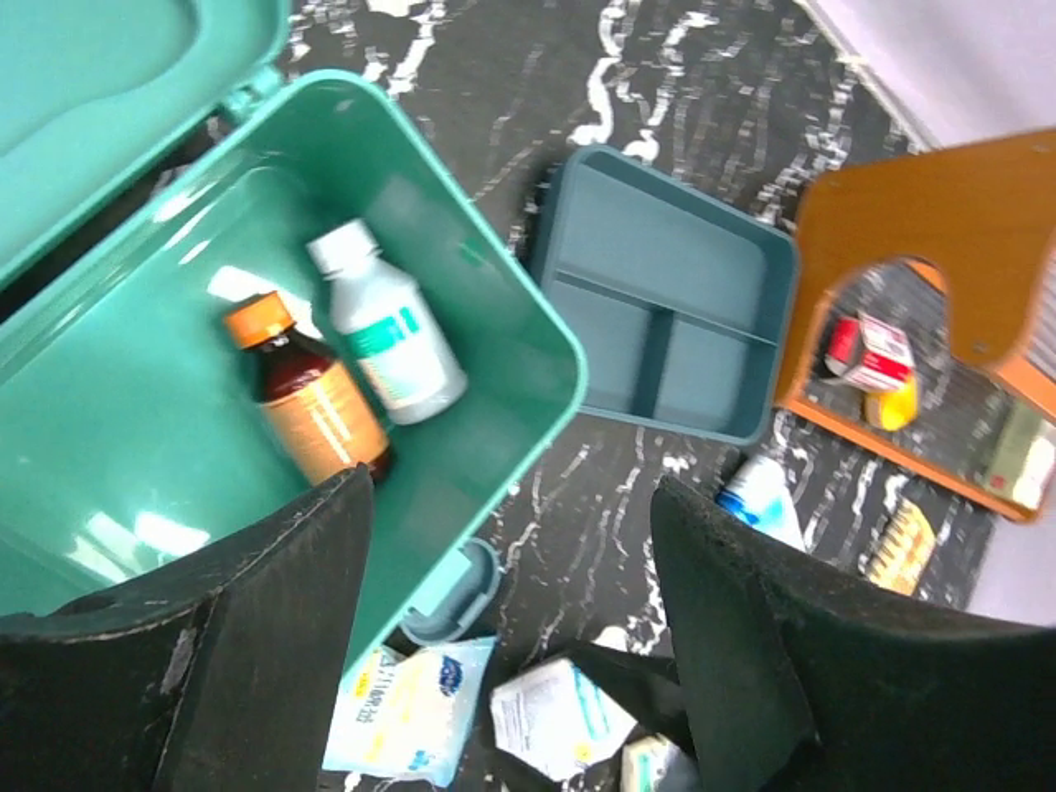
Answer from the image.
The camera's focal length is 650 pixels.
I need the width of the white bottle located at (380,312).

3.9 cm

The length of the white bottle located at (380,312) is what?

9.7 cm

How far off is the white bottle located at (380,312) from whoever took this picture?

30.1 cm

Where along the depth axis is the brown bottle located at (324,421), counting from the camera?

29.2 cm

